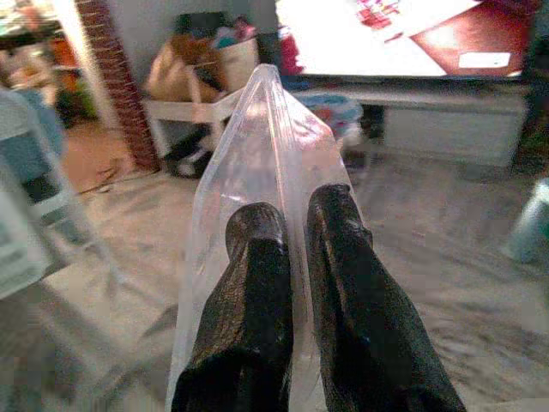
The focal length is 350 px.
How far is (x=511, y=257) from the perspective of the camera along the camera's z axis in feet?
3.60

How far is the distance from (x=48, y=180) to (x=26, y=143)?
0.14 meters

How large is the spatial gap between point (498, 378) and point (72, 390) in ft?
3.53

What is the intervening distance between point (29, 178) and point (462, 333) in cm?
132.3

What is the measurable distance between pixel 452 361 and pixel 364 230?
0.98 metres

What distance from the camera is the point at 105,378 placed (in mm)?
915

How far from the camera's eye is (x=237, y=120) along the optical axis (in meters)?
0.15

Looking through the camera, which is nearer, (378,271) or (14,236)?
(378,271)

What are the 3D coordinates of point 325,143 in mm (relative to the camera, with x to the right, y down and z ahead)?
(22, -25, 148)

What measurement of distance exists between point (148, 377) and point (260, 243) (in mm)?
996

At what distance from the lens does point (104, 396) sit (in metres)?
0.88

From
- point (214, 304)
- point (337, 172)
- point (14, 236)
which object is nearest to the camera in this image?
point (214, 304)

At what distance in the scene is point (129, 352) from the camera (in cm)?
97.1

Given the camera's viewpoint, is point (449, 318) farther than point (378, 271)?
Yes

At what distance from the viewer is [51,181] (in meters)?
1.06

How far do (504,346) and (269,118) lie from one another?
1037 mm

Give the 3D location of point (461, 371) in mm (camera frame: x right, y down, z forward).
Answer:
(466, 419, 856)

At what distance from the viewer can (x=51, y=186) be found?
104.7cm

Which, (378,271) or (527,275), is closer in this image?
(378,271)

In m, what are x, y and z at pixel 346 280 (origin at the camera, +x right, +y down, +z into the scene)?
(0.013, 0.014, 0.063)

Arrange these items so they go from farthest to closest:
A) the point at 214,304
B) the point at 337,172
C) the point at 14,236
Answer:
the point at 14,236, the point at 337,172, the point at 214,304

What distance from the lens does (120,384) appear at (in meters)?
0.90

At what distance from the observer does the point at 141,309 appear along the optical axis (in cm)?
109.9
